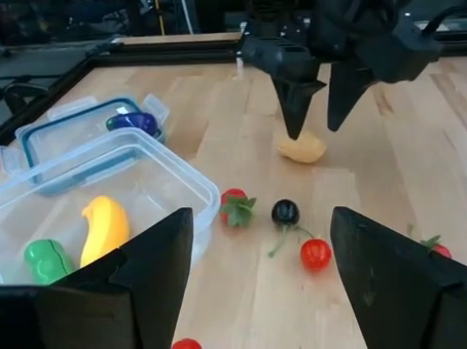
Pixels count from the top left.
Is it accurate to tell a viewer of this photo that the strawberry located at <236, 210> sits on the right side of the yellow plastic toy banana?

Yes

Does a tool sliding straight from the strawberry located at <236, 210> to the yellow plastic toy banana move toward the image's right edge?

No

